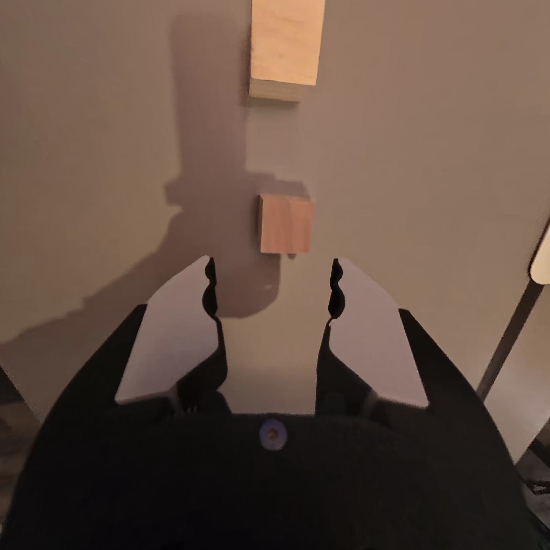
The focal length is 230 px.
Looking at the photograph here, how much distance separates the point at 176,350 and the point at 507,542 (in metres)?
0.080

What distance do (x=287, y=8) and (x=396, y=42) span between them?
9.3 centimetres

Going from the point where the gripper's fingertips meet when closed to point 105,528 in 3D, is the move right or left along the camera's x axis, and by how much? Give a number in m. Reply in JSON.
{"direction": "left", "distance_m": 0.027}

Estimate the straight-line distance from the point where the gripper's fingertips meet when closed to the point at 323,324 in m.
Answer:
0.144

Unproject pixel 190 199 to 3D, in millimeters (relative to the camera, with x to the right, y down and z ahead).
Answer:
(-69, -62, 189)

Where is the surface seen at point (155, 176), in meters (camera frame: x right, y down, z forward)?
(-0.093, -0.077, 0.179)

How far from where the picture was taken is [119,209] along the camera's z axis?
0.609 feet

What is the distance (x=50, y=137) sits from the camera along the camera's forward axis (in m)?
0.161

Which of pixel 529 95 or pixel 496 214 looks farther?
pixel 496 214

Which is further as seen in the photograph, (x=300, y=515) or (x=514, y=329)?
(x=514, y=329)

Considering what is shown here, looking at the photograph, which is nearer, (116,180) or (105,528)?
(105,528)

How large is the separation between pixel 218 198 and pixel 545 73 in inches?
11.00

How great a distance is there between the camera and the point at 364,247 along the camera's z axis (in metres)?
0.227

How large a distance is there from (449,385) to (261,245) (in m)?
0.135

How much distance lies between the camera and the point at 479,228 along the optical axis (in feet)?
0.767

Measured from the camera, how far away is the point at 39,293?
205 millimetres

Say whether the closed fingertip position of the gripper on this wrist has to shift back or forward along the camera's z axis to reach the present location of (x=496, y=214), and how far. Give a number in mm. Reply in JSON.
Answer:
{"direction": "forward", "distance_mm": 86}

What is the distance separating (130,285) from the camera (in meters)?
0.213

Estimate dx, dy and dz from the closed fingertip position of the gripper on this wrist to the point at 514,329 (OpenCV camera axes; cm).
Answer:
(31.4, 8.1, 15.8)

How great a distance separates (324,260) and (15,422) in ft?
6.196

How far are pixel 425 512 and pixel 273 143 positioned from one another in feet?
0.666

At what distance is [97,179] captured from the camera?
175 millimetres

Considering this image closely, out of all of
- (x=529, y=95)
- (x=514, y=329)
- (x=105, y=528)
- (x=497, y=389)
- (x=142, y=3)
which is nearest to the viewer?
(x=105, y=528)

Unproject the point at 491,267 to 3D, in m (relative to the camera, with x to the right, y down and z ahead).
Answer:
(0.240, -0.009, 0.255)

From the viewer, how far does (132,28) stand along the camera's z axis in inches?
5.69

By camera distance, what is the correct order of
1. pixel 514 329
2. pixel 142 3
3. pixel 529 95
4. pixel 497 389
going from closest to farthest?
1. pixel 142 3
2. pixel 529 95
3. pixel 514 329
4. pixel 497 389

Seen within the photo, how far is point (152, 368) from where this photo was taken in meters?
0.066
